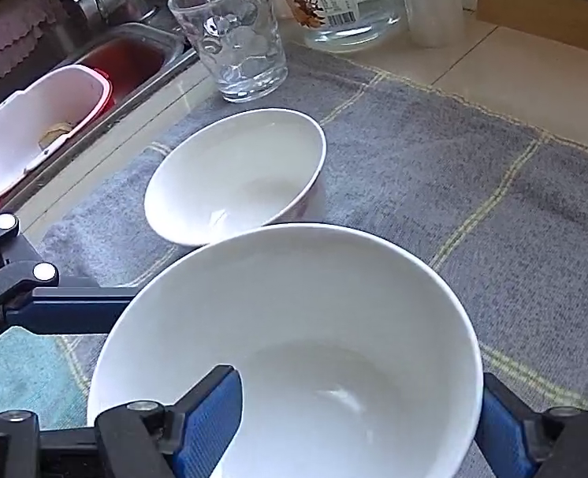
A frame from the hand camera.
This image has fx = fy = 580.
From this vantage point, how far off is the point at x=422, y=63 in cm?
approximately 44.9 centimeters
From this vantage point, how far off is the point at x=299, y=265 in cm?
approximately 16.9 centimeters
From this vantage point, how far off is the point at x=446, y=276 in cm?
approximately 30.6 centimeters
